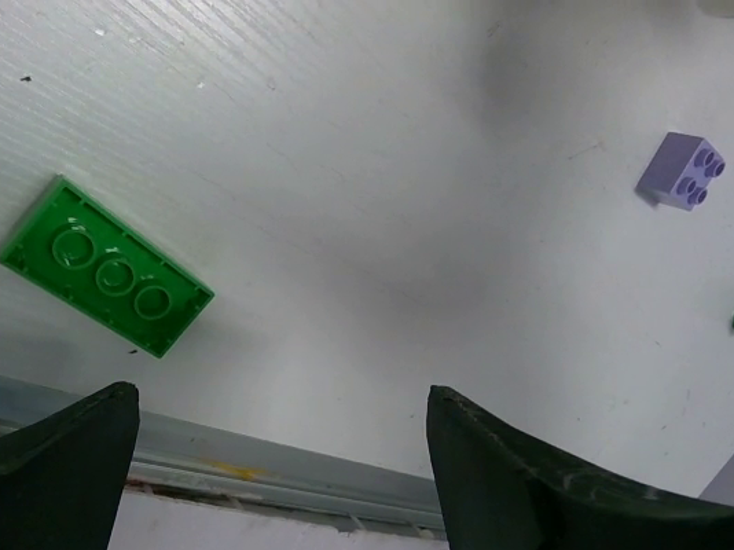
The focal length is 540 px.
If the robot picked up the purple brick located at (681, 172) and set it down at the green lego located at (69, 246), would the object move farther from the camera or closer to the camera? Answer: closer
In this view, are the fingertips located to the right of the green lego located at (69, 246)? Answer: yes
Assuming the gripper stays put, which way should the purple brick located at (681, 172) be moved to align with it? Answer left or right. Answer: left
